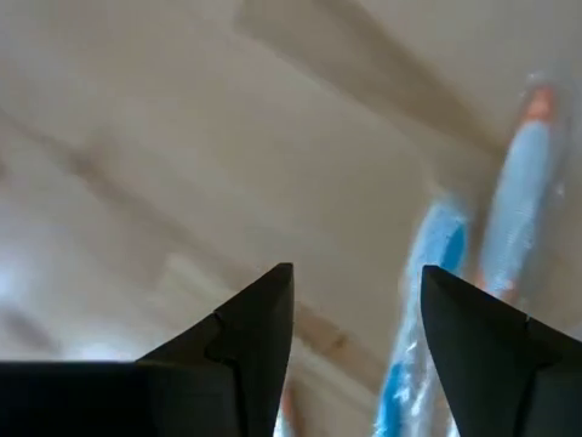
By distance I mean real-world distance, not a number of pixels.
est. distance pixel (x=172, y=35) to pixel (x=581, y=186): 158mm.
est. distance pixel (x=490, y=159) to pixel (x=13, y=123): 209mm.
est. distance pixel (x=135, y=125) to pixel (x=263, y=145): 59mm.
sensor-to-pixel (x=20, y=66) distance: 186mm.
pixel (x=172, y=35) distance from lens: 158mm.
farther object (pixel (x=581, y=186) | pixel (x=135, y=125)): Pixel (x=135, y=125).
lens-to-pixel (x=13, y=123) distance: 193mm.
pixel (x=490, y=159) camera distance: 128mm.
